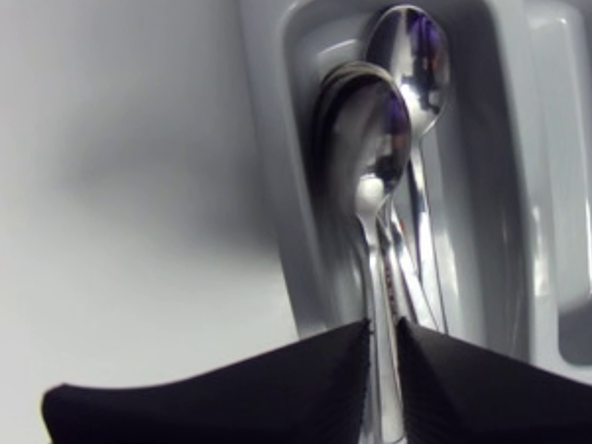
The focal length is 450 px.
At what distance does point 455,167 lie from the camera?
13.6 centimetres

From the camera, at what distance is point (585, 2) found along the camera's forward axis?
10.9cm

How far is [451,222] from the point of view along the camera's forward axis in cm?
13.9

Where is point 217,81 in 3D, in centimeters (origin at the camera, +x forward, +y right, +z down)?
(14.4, -2.8, -4.7)

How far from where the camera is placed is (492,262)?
135 millimetres

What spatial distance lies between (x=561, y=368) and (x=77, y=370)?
18.3 centimetres

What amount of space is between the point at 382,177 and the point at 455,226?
0.147 feet

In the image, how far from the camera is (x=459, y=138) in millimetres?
134

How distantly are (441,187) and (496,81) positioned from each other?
0.041 m

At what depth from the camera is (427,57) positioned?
11.3 centimetres

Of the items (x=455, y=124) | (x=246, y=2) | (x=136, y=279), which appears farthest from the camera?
(x=136, y=279)

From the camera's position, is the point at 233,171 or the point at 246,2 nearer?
the point at 246,2

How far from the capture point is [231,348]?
0.161m

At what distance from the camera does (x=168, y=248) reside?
155mm

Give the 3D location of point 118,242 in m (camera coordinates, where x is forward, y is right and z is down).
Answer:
(0.155, -0.065, 0.008)

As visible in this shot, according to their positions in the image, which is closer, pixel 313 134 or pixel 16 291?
pixel 313 134

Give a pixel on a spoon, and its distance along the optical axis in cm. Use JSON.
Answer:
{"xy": [364, 138], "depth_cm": 10.7}

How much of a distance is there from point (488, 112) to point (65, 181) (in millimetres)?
147
